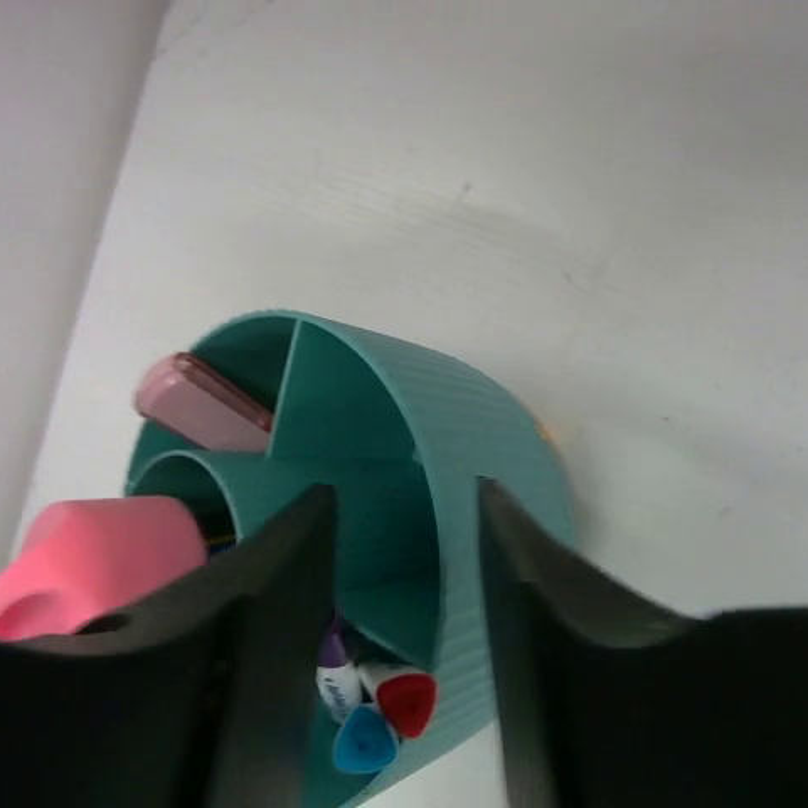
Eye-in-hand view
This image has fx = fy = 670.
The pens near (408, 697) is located 5 centimetres from the end effector's fingertips.
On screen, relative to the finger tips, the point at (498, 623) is lower.
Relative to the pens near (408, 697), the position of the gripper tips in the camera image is higher.
